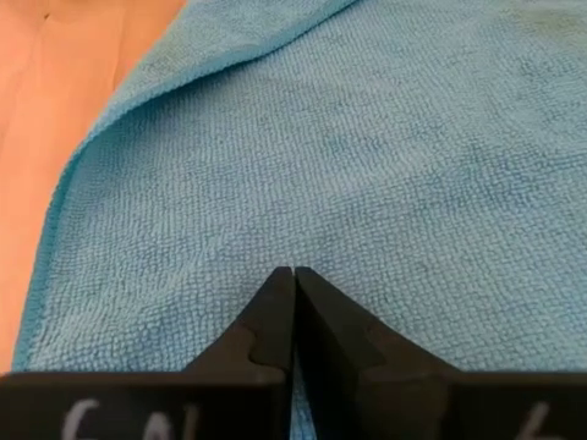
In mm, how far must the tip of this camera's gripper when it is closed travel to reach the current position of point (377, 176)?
43

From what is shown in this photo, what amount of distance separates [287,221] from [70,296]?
2.62 inches

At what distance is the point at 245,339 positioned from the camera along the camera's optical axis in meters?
0.07

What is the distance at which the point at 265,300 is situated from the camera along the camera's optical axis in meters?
0.08

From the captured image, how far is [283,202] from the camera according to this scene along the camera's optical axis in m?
0.12

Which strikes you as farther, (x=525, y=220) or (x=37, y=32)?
(x=37, y=32)

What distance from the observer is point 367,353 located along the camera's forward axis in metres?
0.06

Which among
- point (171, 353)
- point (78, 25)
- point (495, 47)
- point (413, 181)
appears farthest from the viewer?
point (78, 25)

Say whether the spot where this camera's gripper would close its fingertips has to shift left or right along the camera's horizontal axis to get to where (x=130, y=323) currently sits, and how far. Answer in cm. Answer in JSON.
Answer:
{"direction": "left", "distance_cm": 4.6}

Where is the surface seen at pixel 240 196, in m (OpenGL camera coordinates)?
(-0.017, 0.008, -0.125)

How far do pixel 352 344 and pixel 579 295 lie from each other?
3.12 inches

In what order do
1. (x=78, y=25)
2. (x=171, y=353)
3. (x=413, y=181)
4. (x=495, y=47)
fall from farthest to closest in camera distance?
(x=78, y=25)
(x=495, y=47)
(x=413, y=181)
(x=171, y=353)

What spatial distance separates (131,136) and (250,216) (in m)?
0.05

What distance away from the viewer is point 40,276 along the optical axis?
0.11m

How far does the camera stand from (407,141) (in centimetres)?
13.2

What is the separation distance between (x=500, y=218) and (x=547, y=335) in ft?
0.11

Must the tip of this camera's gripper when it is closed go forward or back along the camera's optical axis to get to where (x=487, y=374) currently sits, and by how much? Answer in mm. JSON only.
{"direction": "back", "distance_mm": 74}

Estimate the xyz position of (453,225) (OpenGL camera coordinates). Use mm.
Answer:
(46, -2, -119)

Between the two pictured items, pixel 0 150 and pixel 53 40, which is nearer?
pixel 0 150

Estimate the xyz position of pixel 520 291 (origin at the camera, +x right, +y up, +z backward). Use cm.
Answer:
(6.0, -1.9, -11.0)

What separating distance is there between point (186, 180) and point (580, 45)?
14.7cm

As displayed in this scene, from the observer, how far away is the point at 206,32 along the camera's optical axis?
151 mm

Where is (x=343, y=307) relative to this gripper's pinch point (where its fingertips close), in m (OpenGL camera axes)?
(0.008, 0.001, 0.031)

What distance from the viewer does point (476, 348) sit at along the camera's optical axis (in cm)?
10.4

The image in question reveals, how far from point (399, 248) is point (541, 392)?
0.08m

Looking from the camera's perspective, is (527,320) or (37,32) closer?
(527,320)

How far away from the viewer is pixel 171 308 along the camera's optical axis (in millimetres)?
106
